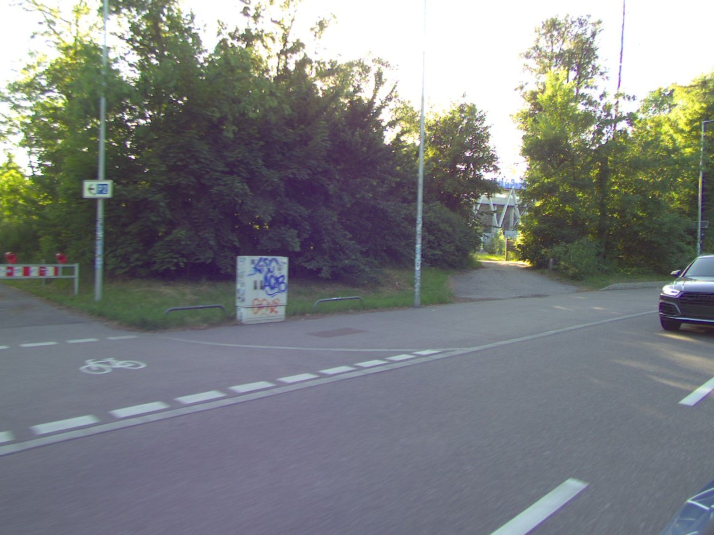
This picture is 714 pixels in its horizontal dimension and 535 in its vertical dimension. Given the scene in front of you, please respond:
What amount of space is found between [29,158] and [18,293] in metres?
12.6

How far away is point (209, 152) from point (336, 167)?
5577 mm

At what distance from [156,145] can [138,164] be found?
947 millimetres

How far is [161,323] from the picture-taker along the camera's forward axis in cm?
963

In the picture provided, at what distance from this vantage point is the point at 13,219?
2511 centimetres

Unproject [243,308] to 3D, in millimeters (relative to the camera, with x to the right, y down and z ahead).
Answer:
(-2506, 878, 10742)

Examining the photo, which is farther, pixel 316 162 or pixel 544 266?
pixel 544 266

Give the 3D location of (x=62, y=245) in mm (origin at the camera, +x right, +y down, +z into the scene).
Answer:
(-11937, -845, 18971)

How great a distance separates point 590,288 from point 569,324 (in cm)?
1418

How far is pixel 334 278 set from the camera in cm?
1921

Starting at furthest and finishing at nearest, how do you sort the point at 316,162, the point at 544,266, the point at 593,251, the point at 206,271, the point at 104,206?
the point at 544,266 → the point at 593,251 → the point at 316,162 → the point at 206,271 → the point at 104,206

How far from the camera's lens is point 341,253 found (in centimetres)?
1888

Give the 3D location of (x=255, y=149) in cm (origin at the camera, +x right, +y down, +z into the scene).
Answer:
(-330, -369, 1579)

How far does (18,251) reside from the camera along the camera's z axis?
70.6ft

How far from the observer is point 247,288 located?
34.9ft

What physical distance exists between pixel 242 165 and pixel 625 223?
26399 millimetres

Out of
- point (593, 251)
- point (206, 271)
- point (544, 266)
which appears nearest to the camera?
point (206, 271)

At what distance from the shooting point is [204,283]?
14.8m

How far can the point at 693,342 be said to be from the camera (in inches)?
371

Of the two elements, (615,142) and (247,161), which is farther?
(615,142)

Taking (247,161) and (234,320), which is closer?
(234,320)

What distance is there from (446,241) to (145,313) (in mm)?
20906

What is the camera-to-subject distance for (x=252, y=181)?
15.7 meters
